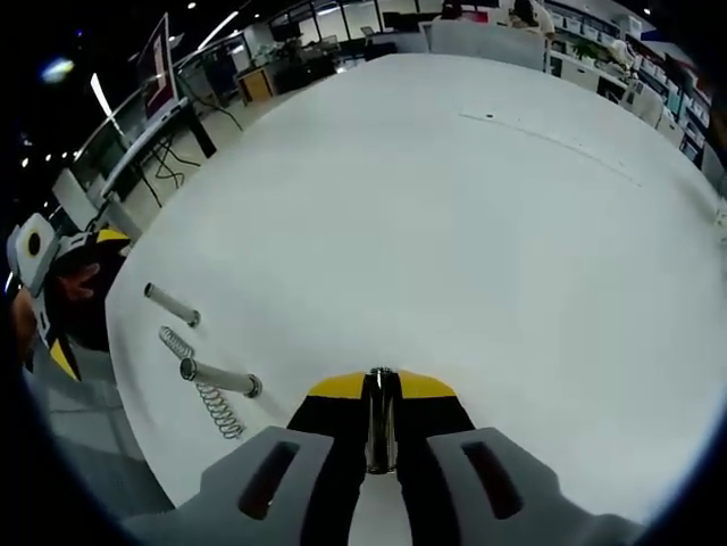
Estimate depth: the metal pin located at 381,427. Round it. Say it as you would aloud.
Nine centimetres
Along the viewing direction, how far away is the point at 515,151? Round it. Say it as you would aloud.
Twenty-one centimetres
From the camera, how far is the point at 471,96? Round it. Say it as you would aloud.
Thirty-two centimetres
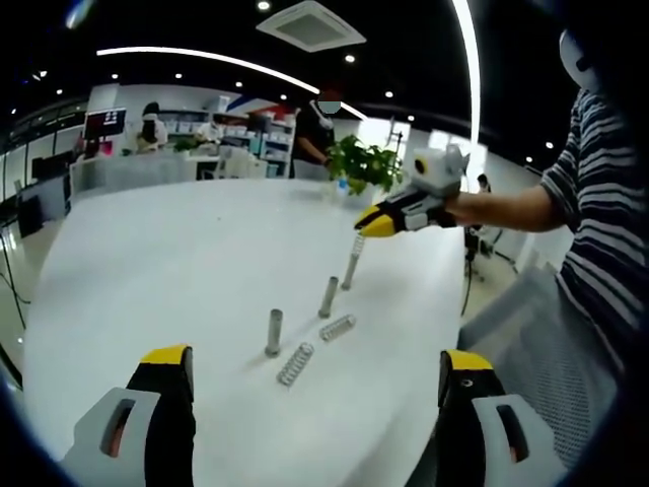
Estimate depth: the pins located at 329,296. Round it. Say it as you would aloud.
Twenty-seven centimetres
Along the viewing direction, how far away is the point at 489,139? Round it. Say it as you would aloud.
Three hundred seven centimetres
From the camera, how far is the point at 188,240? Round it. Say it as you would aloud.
Thirty-eight centimetres
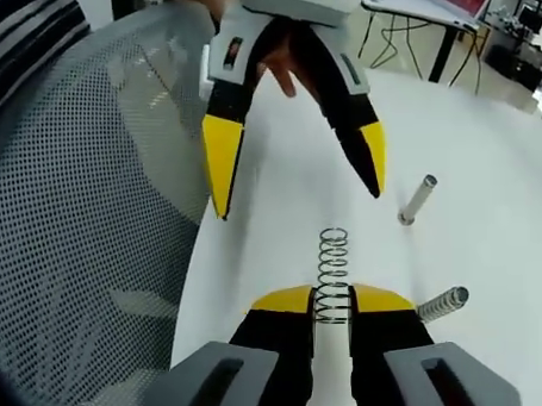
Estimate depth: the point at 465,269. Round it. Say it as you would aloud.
Eighteen centimetres
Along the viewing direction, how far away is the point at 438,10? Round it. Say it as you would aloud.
Thirty-five centimetres
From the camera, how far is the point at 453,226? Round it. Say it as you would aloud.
Twenty-one centimetres
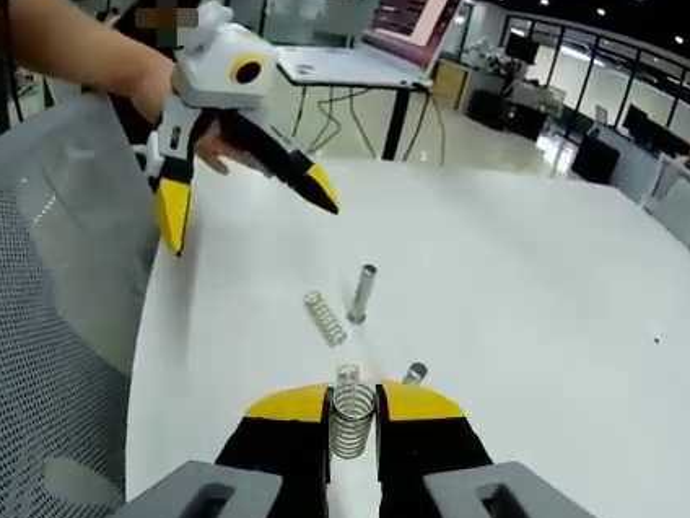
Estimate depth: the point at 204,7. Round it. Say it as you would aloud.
Twenty centimetres
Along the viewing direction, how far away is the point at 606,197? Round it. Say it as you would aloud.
Seventy-seven centimetres
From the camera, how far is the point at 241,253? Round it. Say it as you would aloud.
Thirty-five centimetres
